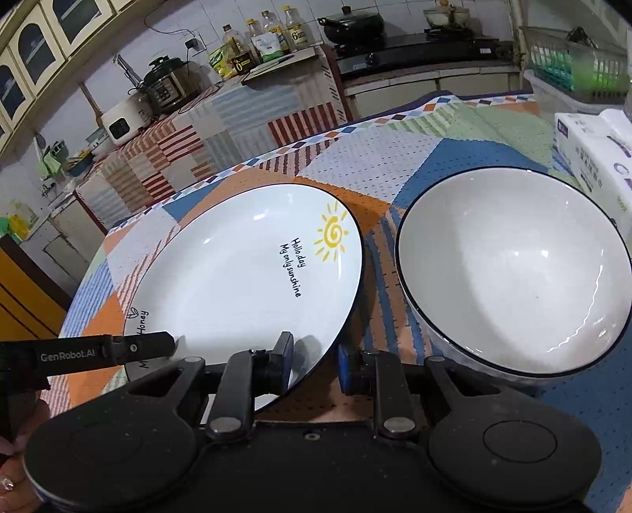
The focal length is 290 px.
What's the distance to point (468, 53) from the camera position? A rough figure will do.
Approximately 77 cm.
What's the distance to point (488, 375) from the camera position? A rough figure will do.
Approximately 8 cm.
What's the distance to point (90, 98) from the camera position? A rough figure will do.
Approximately 109 cm.
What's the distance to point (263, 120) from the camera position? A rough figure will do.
Approximately 98 cm.
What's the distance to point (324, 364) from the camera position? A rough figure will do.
Approximately 17 cm.
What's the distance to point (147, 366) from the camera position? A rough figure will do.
Approximately 18 cm.
